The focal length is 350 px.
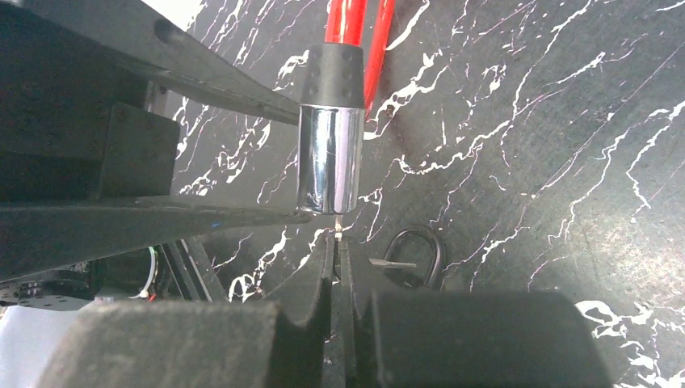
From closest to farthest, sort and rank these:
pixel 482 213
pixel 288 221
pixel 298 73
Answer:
pixel 288 221 → pixel 482 213 → pixel 298 73

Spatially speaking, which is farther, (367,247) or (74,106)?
(367,247)

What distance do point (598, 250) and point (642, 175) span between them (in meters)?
0.04

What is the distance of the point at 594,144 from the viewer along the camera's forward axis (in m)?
0.20

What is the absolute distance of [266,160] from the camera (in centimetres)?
34.4

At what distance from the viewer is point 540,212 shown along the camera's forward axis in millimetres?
203

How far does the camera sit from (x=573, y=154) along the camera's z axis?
0.656ft

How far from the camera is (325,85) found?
0.395ft

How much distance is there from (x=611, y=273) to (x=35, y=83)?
254 mm

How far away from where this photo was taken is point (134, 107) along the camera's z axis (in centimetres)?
14.3

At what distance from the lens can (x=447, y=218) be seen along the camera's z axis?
23.3cm

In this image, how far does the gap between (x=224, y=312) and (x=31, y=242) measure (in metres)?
0.10

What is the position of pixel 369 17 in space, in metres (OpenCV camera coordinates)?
(0.023, -0.159, 0.307)

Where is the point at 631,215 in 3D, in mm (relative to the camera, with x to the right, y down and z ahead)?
(149, 9, 180)

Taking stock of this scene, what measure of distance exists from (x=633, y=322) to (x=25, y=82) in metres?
0.26

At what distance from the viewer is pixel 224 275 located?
0.34 meters

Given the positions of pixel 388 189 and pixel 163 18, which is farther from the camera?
pixel 388 189

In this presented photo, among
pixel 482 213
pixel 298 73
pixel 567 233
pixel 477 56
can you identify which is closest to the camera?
pixel 567 233

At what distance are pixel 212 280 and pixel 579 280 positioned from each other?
1.018 feet

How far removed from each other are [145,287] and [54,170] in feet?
1.05

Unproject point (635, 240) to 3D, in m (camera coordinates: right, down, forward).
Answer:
(0.149, 0.022, 0.177)

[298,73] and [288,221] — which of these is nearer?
[288,221]

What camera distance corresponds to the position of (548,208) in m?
0.20
